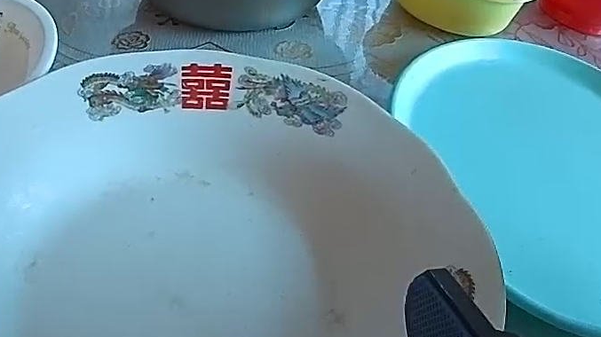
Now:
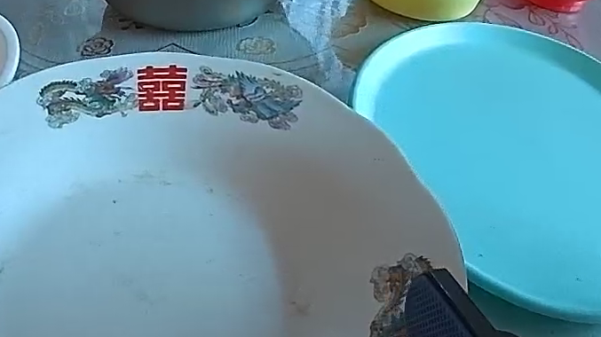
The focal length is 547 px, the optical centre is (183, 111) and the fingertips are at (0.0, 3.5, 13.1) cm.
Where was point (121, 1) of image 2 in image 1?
out of view
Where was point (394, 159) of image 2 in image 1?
[436, 171]
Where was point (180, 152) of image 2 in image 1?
[222, 153]
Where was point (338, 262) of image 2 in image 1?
[376, 272]
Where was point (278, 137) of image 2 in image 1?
[321, 142]
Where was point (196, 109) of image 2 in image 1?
[240, 110]
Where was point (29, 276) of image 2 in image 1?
[61, 273]
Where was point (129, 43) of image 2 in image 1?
[165, 38]
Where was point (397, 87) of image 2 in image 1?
[433, 99]
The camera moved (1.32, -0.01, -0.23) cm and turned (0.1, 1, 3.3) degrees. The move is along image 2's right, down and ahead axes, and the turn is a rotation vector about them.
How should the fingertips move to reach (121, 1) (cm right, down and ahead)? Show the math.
Same point in image 1: out of view, so can't triangulate
Depth ≈ 31.3 cm
Right of the camera = (x - centre x) · depth / focal length = (121 - 183) · 31.3 / 547 = -3.5 cm
Down from the camera = (y - centre y) · depth / focal length = (1 - 111) · 31.3 / 547 = -6.3 cm
Offset = (right, down, depth) - fingertips = (-3.5, -6.3, 31.3) - (0.0, 3.5, 13.1) = (-3.5, -9.8, 18.2) cm
Between the fingers? no
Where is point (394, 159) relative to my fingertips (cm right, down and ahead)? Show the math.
Same point in image 1: (436, 171)
Lens distortion: too large to triangulate
Depth ≈ 18.3 cm
Right of the camera ≈ 7.5 cm
Down from the camera ≈ 1.7 cm
Offset = (right, down, depth) - fingertips = (7.5, 1.7, 18.3) - (0.0, 3.5, 13.1) = (7.5, -1.8, 5.2) cm
Between the fingers? no
